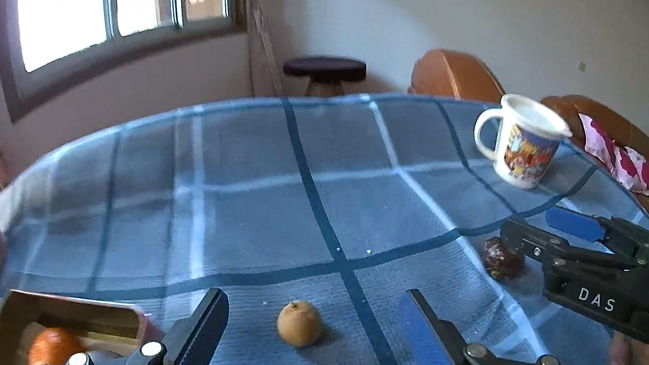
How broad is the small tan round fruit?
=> 2.6 centimetres
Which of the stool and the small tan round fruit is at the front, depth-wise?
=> the small tan round fruit
